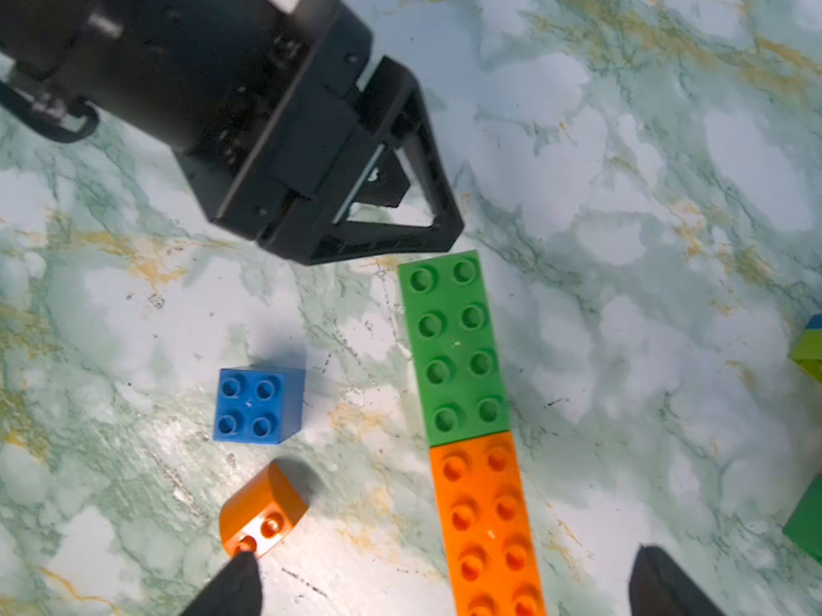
If a robot correctly reported which side of the green brick at (452,346) the blue square brick at (258,405) is on, what did it report, left or right?
left

In a horizontally flipped copy of this photo, which side of the blue square brick at (258,405) would the green brick at (452,346) be on: left or right?
left

